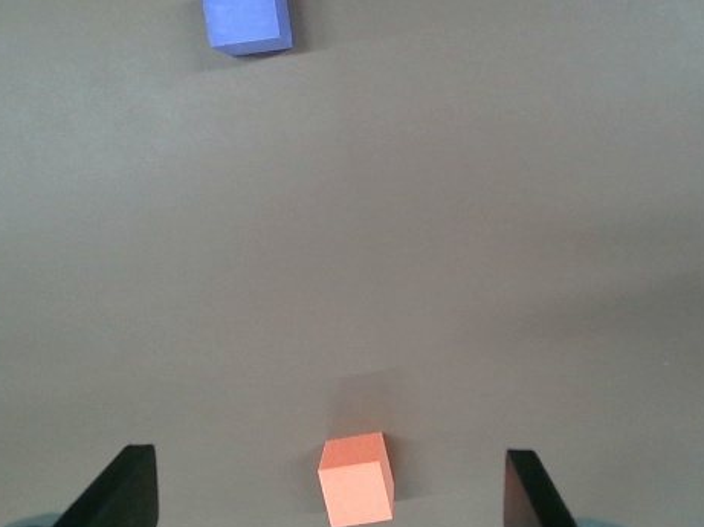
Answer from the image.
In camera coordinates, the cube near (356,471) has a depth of 56.1 cm.
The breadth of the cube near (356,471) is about 6.7 cm.
